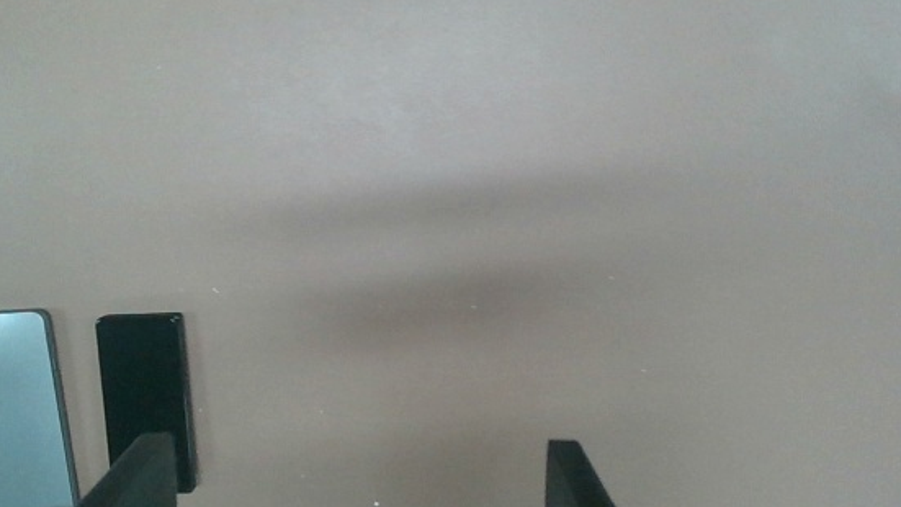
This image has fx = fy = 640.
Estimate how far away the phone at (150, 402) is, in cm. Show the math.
Real size ~ 7.4 cm
Opposite edges: (105, 407), (189, 399)
Size in the image = sqrt((189 - 105)**2 + (407 - 399)**2) = 84 px
Depth = focal length * real size / size in the image = 640 * 7.4 / 84 = 56.4 cm
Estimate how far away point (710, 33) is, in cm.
49.5
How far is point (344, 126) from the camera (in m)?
0.508
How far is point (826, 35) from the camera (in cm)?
49.5
